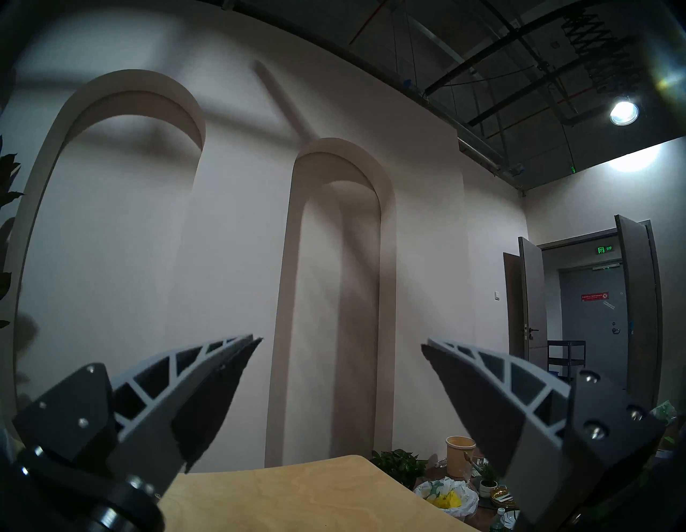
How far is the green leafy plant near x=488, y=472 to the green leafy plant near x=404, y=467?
~533 mm
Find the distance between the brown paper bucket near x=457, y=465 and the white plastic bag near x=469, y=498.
~601 mm
